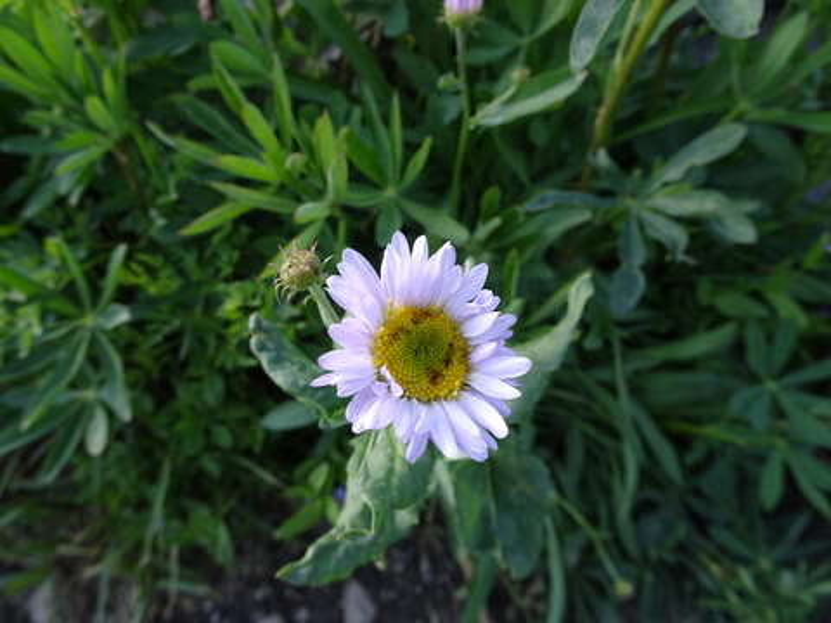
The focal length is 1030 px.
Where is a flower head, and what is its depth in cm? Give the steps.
Location: (423, 350)
Endpoints: (352, 250), (487, 457)
Apparent size = √((487 − 352)² + (457 − 250)²) = 247 px
Actual size ≈ 4.3 cm
Distance = focal length × actual size / apparent size = 1030 × 4.3 / 247 = 17.9 cm
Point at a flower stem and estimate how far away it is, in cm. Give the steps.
Location: (464, 122)
Endpoints: (457, 213), (463, 30)
Apparent size = √((463 − 457)² + (213 − 30)²) = 183 px
Actual size ≈ 4.1 cm
Distance = focal length × actual size / apparent size = 1030 × 4.1 / 183 = 23.1 cm
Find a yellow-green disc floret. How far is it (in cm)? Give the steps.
Location: (423, 352)
Endpoints: (386, 314), (457, 391)
Apparent size = √((457 − 386)² + (391 − 314)²) = 105 px
Actual size ≈ 1.9 cm
Distance = focal length × actual size / apparent size = 1030 × 1.9 / 105 = 18.6 cm
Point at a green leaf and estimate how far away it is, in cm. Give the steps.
Location: (367, 511)
Endpoints: (314, 584), (428, 454)
Apparent size = √((428 − 314)² + (584 − 454)²) = 173 px
Actual size ≈ 3.2 cm
Distance = focal length × actual size / apparent size = 1030 × 3.2 / 173 = 19.1 cm
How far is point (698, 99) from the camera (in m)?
0.26
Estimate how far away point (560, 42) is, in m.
0.24
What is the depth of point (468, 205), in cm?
26.2
